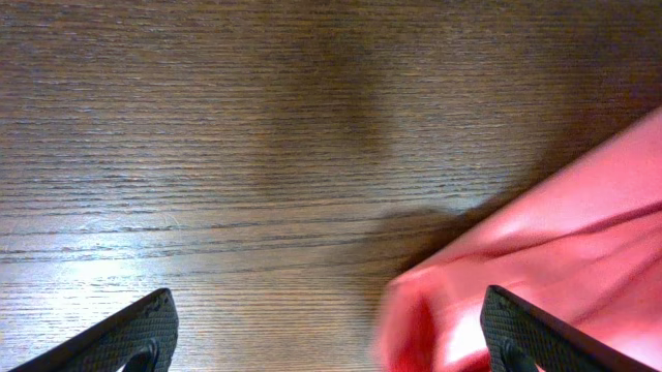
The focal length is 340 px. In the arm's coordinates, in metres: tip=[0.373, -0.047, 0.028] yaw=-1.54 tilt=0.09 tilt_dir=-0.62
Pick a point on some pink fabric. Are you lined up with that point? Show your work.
Pink fabric: at (566, 247)
Where the gripper would land: (324, 237)
Offset right in the picture ≈ 0.099 m
Offset up in the picture ≈ -0.006 m
Picture right, in the arm's axes = (cos(yaw), sin(yaw)) = (cos(-1.54), sin(-1.54)) = (0.031, -1.000)
Picture up, in the arm's axes = (-sin(yaw), cos(yaw)) = (1.000, 0.031)
Move = offset right × picture right + offset up × picture up = 0.099 × (0.031, -1.000) + (-0.006) × (1.000, 0.031) = (-0.003, -0.099) m
Goal = tip + move = (0.373, -0.047) + (-0.003, -0.099) = (0.370, -0.146) m
Length of the move = √((-0.003)² + (-0.099)²) = 0.099 m
Lined up (within 0.02 m)? 0.099 ≥ 0.02, so no
